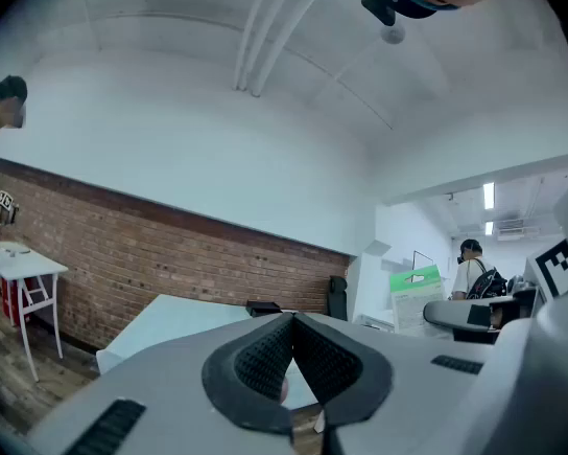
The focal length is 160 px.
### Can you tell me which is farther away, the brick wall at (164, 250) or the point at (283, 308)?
I'd go with the point at (283, 308).

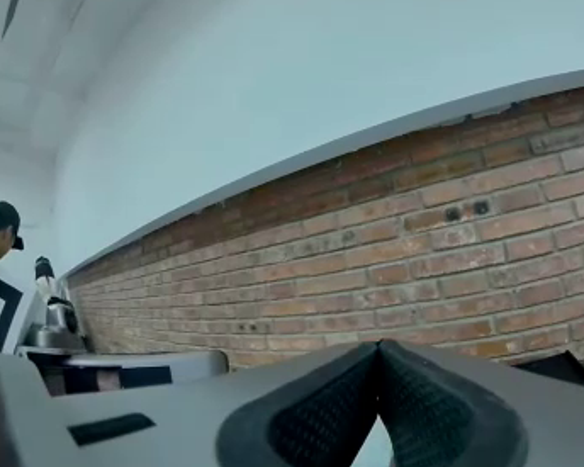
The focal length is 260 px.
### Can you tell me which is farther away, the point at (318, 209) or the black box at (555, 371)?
I'd go with the point at (318, 209).

